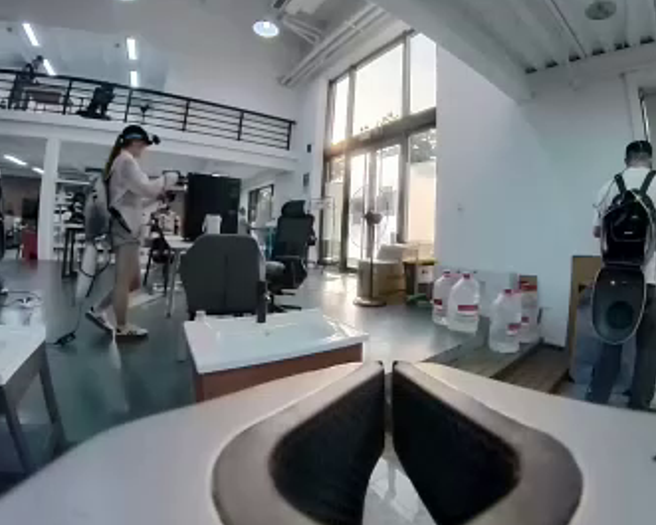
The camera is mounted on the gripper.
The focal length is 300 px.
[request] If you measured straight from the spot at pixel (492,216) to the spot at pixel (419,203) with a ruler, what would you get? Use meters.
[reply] 1.464 meters
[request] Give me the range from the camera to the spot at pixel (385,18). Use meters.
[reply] 4.084 meters
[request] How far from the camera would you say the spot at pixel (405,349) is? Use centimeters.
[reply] 223.5 centimeters
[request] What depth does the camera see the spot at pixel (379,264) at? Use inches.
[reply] 149.5 inches
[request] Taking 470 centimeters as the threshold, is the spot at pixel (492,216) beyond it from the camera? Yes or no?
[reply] no
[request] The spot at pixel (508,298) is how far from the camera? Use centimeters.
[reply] 221.7 centimeters
